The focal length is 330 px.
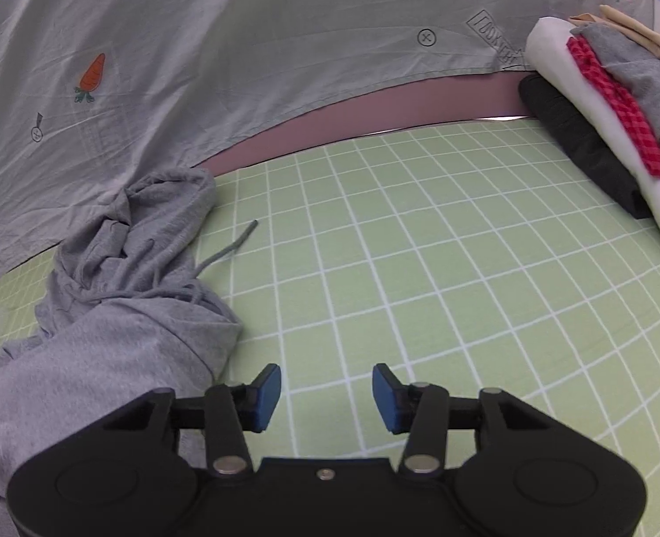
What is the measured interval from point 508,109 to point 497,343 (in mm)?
403

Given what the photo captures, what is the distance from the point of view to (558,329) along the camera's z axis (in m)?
0.18

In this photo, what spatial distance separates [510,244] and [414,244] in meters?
0.08

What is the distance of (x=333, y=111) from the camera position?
396mm

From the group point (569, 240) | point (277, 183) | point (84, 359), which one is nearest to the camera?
point (84, 359)

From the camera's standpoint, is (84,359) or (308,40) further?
(308,40)

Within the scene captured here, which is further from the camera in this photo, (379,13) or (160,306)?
(379,13)

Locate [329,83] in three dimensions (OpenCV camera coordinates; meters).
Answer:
(0.000, -0.239, 0.377)

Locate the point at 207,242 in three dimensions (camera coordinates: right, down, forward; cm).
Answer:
(-12.2, -2.6, 30.9)

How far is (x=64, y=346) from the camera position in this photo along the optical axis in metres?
0.20

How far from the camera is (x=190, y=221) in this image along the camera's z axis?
30.4 centimetres

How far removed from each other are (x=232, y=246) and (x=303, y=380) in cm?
14.7

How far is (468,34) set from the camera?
344mm

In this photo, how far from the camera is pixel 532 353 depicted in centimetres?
17.6

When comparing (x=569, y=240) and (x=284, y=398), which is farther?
(x=569, y=240)

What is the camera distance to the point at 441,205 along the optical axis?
28.8cm

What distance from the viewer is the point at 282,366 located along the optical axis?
0.20 metres

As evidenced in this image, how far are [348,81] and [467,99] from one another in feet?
0.57

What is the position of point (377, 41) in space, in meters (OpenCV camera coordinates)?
(0.061, -0.296, 0.349)

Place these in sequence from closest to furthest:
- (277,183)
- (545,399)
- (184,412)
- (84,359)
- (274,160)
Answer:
1. (184,412)
2. (545,399)
3. (84,359)
4. (277,183)
5. (274,160)

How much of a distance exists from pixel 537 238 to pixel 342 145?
262 mm

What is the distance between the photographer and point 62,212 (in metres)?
0.39

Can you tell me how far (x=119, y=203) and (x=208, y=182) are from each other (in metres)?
0.12
